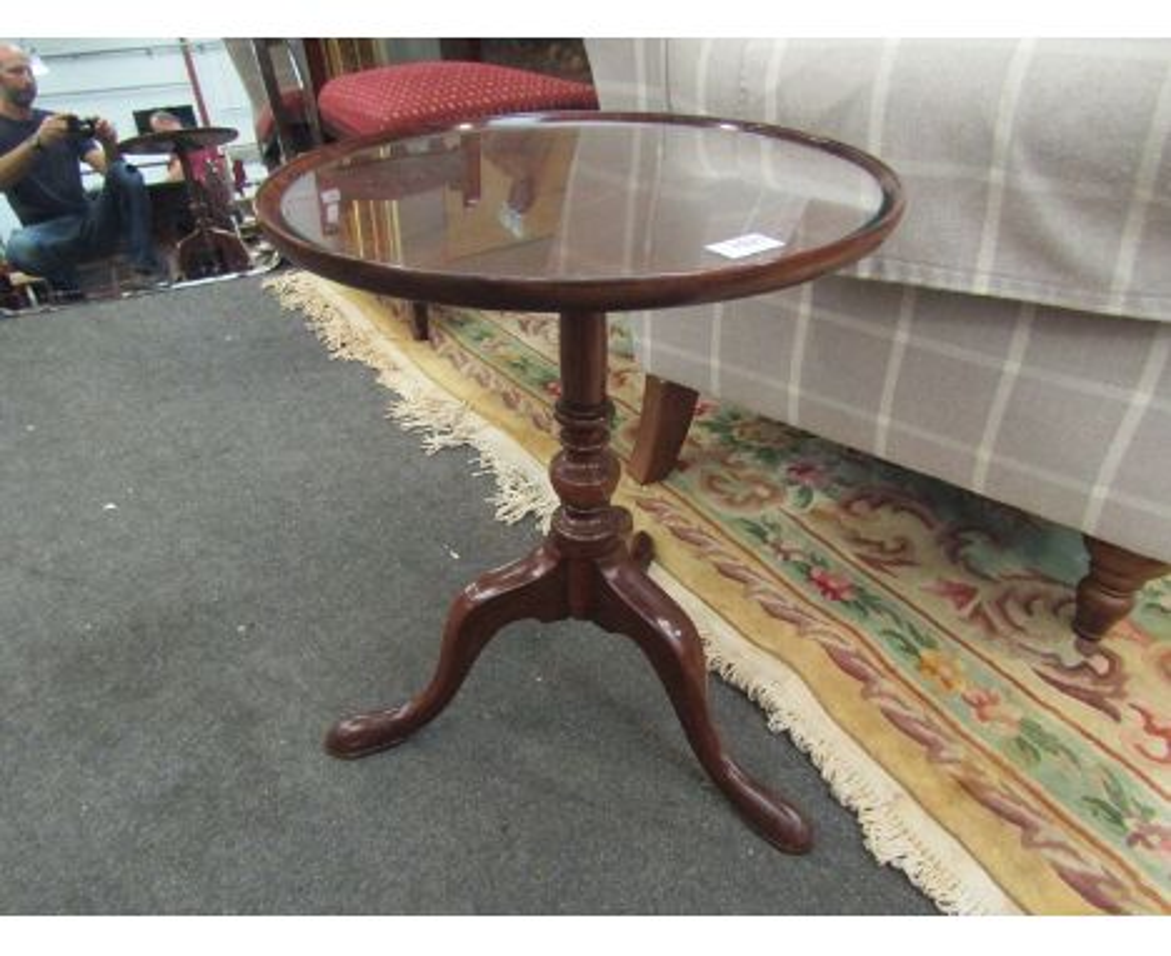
Of the pair the spot at (x=874, y=814) and the red seat cushion at (x=441, y=96), the one farther out is the red seat cushion at (x=441, y=96).
The real-world distance between the wooden chair leg at (x=661, y=429) and the red seat cushion at (x=441, y=96) is approximately 616 millimeters.
distance from the glass top cover at (x=584, y=198) to the spot at (x=874, y=814) is roughly 572 millimeters
The distance from the camera to the wooden chair leg at (x=661, y=429) is 1304 millimeters.
For the glass top cover at (x=584, y=198) versus the spot at (x=148, y=271), closer to the camera is the glass top cover at (x=584, y=198).
